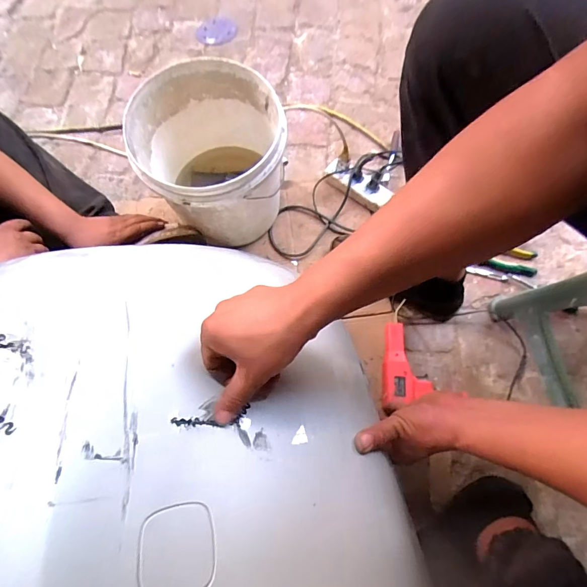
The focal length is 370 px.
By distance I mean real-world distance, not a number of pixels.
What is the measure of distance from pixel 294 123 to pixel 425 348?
62.0 centimetres

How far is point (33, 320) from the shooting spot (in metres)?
0.309

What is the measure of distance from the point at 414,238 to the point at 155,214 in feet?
2.277

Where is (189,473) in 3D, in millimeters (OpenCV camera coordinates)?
(-90, 156, 316)

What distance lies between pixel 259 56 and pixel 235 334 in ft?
3.180

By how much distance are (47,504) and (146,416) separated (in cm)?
8.8

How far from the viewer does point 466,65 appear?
31.0 centimetres

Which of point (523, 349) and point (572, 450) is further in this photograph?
point (523, 349)

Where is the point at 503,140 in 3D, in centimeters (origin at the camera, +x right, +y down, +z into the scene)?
(14.2, -10.4, 24.8)

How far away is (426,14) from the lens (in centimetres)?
33.6

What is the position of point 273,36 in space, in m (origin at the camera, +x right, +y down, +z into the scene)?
(-0.056, -0.729, 1.038)

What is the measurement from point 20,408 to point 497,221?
0.374 meters

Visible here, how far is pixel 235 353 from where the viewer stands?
0.325 meters

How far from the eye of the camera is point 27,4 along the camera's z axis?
3.596 ft

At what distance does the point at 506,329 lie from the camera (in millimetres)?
736

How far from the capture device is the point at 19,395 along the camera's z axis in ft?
0.883

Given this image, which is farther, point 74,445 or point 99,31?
point 99,31

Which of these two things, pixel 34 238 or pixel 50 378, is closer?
pixel 50 378

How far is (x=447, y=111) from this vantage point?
1.128ft

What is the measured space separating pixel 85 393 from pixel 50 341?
0.054 meters

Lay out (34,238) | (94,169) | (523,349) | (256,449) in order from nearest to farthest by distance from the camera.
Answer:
(256,449), (34,238), (523,349), (94,169)

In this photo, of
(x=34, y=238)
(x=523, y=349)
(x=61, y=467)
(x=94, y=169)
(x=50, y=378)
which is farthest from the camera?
(x=94, y=169)

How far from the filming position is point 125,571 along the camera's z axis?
25.7cm
